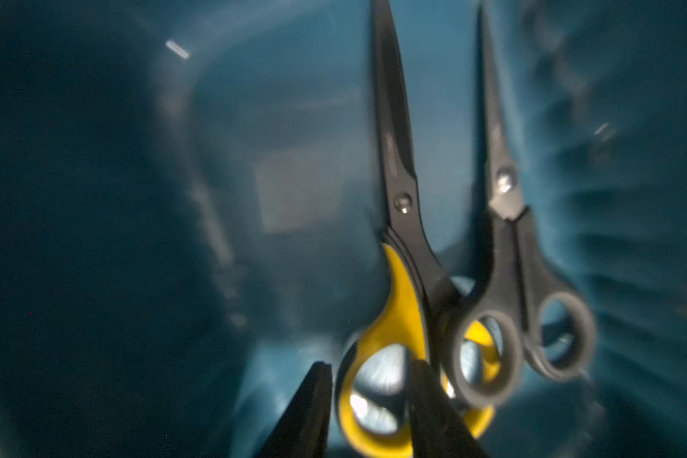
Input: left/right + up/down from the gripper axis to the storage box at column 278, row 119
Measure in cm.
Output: Go 3.4 cm left and 7.8 cm up.
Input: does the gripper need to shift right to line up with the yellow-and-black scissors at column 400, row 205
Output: Yes.
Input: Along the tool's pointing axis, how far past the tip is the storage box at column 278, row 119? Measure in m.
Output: Close to 0.044 m.
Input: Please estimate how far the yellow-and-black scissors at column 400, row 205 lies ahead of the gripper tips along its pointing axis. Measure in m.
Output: That'd be 0.031 m.
